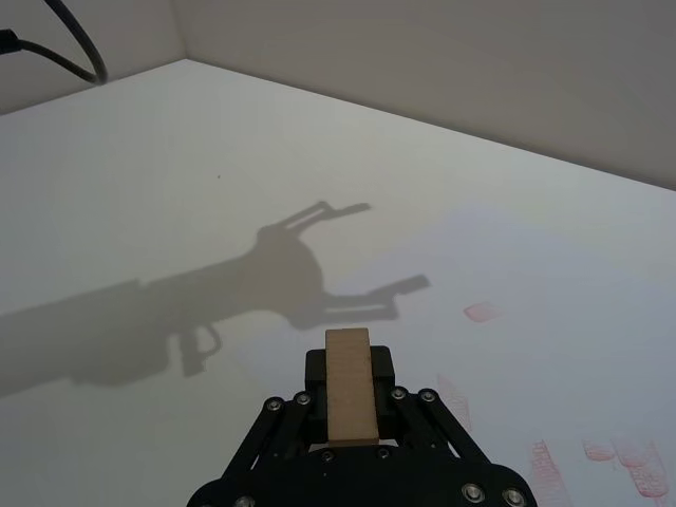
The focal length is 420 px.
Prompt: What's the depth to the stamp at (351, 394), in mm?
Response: 144 millimeters

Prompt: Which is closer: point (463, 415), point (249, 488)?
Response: point (249, 488)

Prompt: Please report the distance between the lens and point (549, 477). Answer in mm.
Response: 169 millimeters

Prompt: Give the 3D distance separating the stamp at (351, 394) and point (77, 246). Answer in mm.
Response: 254 millimeters

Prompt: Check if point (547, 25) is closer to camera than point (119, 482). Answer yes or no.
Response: no

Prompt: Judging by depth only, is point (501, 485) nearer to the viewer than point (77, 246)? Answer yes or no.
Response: yes

